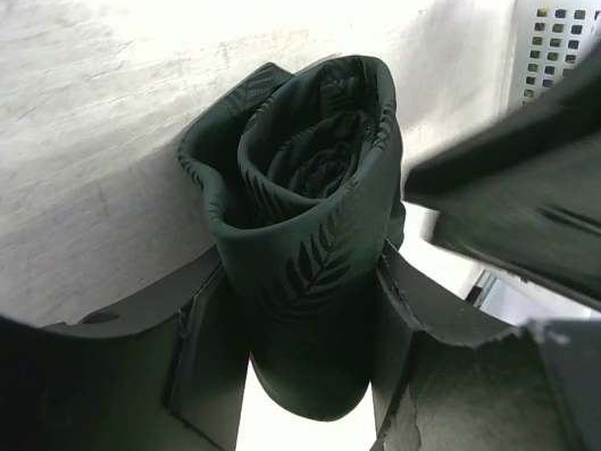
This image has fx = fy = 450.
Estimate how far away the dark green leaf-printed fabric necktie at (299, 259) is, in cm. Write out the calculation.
Real span ~ 10.3 cm
Endpoints: (283, 70), (314, 418)
Apparent span = sqrt((314 - 283)**2 + (418 - 70)**2) = 349 px
Distance from the camera = focal length * real span / apparent span = 450 * 10.3 / 349 = 13.3 cm
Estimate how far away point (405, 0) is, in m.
0.208
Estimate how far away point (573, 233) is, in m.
0.135
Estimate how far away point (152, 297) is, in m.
0.084
